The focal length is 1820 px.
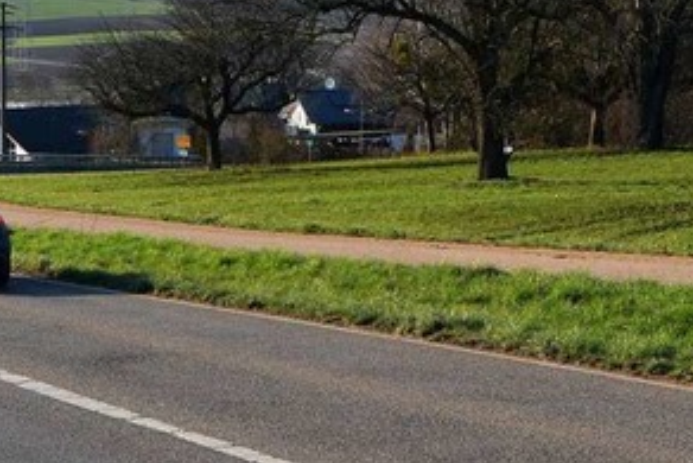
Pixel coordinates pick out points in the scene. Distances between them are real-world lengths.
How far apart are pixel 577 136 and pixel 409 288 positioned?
51033mm

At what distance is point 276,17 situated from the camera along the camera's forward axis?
132 feet

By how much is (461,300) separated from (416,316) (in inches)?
99.6

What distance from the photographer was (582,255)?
24.8m

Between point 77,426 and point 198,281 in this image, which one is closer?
point 77,426

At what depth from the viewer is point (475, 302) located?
726 inches

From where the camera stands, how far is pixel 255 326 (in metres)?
16.6

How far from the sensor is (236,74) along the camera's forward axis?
70407 mm

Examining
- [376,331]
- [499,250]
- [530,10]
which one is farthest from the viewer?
[530,10]

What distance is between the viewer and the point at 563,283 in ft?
60.4

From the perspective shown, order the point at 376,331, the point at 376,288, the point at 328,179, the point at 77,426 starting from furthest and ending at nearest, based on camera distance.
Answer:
the point at 328,179 > the point at 376,288 > the point at 376,331 > the point at 77,426

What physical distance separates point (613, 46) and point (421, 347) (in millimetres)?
31629

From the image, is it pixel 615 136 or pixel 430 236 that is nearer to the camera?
pixel 430 236

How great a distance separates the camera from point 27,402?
11.6 meters

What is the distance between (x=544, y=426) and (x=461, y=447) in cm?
92

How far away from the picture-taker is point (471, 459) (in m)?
9.49

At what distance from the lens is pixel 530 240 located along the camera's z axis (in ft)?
91.7

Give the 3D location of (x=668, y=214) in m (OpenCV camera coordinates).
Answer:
(5.31, -0.28, 30.66)

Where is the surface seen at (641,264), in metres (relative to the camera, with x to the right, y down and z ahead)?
(3.56, 0.40, 22.37)

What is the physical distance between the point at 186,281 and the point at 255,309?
2.53 m

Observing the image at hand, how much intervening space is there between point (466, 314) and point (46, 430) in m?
6.63

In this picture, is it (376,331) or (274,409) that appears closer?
(274,409)

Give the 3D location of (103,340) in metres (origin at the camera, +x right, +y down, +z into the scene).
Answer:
(-2.04, 0.92, 15.26)
